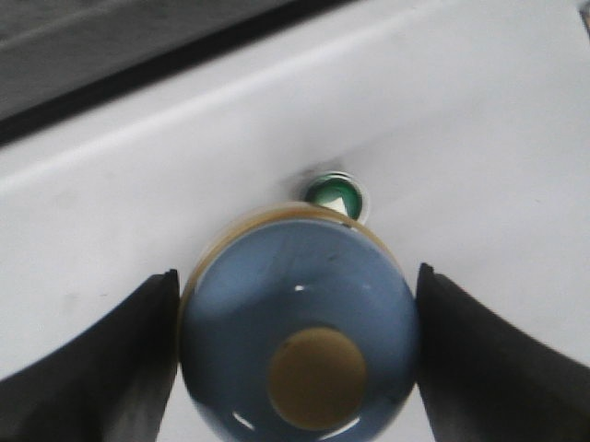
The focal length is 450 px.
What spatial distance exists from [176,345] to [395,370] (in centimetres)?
5.3

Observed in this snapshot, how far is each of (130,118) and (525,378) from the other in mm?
225

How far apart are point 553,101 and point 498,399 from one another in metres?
0.233

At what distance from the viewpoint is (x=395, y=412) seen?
9.5 centimetres

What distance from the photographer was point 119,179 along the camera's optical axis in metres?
0.241

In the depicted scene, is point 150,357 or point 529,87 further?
point 529,87

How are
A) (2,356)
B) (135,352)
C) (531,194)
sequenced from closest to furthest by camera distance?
(135,352), (2,356), (531,194)

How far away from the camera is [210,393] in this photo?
0.092m

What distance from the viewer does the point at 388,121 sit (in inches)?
9.90

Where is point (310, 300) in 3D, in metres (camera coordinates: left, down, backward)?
(-0.003, 0.020, -0.090)

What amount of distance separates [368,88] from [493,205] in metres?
0.096

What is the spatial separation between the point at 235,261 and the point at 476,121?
0.206m

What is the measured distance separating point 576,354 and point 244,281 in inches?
9.41

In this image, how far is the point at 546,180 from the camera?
257mm

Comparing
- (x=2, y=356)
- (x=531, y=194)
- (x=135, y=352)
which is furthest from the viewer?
(x=531, y=194)

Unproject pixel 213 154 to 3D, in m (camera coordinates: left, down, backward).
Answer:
(0.045, -0.025, -0.246)

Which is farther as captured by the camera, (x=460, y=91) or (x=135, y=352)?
(x=460, y=91)

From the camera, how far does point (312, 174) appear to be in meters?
0.247

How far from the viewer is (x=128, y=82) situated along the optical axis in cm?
24.3

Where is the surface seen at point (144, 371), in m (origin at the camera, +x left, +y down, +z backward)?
(0.030, 0.034, -0.091)

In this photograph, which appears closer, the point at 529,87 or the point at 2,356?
the point at 2,356

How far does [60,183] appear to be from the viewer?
0.238m

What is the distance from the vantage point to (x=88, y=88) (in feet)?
0.787
